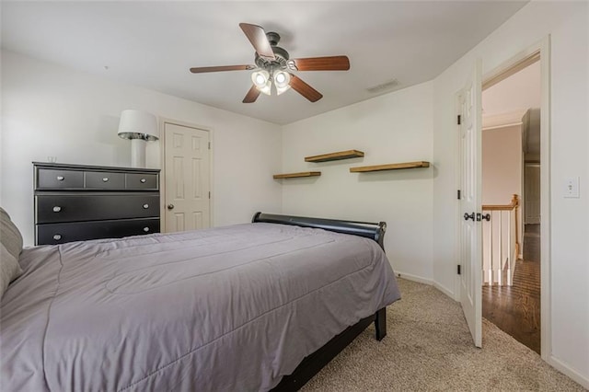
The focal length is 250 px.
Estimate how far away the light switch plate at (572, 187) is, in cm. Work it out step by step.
Edge pixels: (571, 176), (571, 198)
Real span ≈ 13.3 cm
Apparent span = 198 − 176 = 22 px
Distance from the camera = focal length × real span / apparent span = 250 × 13.3 / 22 = 151.1 cm
